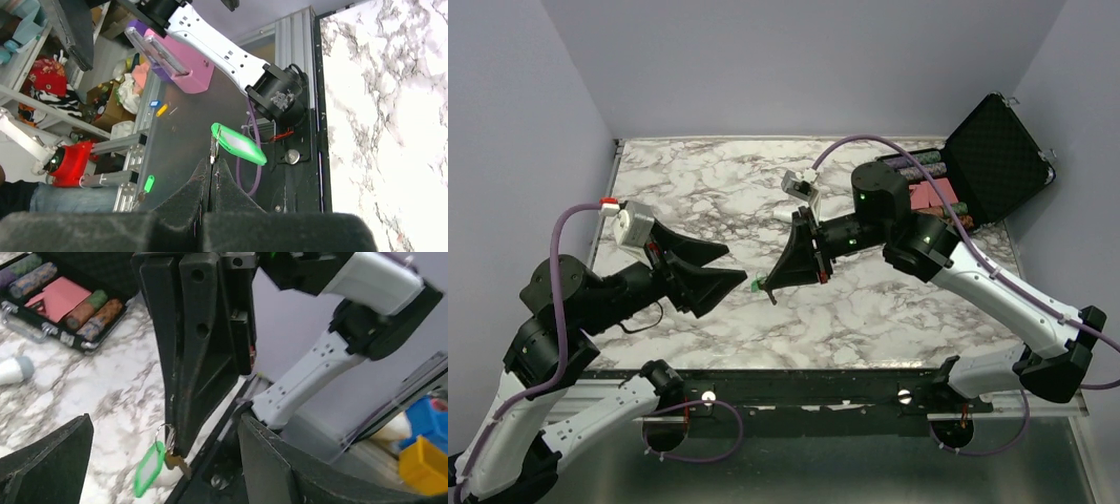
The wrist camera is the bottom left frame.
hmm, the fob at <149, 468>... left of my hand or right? Left
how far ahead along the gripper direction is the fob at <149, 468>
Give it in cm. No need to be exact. About 1 cm
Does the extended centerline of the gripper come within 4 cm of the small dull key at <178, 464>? No
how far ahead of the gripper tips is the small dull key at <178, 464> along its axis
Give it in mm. About 19 mm
